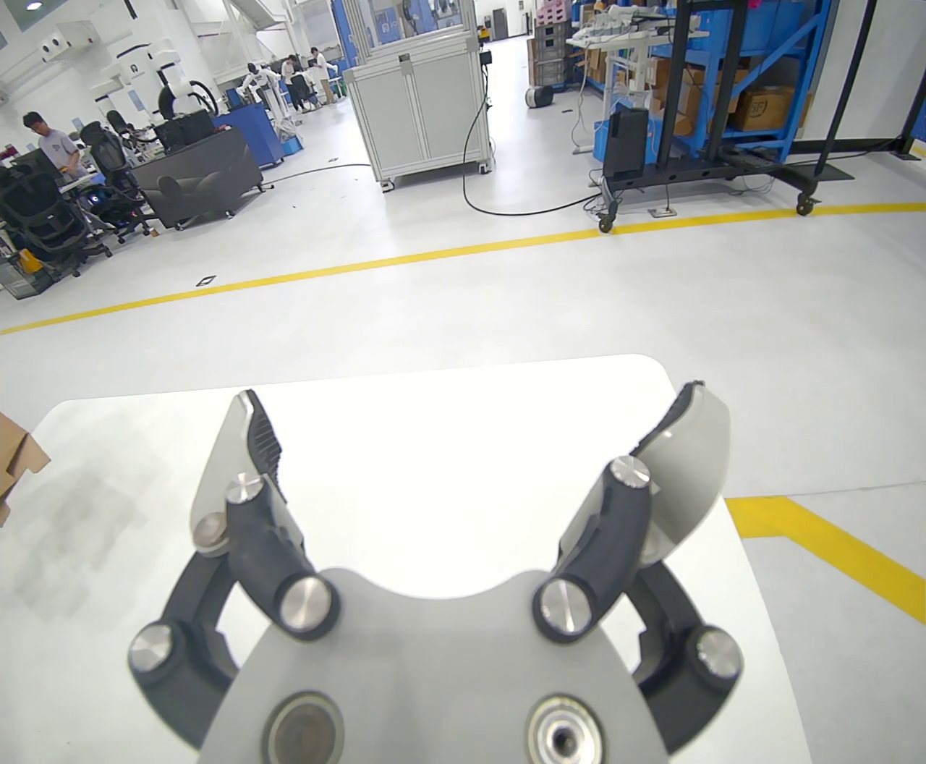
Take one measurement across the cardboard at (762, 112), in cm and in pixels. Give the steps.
Physical span ≈ 23.3 cm
Edge pixels: (762, 87), (762, 129)
Span in pixels = 129 − 87 = 42 px
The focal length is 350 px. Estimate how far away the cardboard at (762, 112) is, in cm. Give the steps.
Depth = focal length × physical span / span in pixels = 350 × 23.3 / 42 = 194.2 cm
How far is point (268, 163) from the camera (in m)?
3.98
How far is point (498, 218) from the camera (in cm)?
217.0
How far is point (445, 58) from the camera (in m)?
2.13
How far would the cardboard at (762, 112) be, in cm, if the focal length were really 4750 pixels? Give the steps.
Depth = focal length × physical span / span in pixels = 4750 × 23.3 / 42 = 2635.1 cm
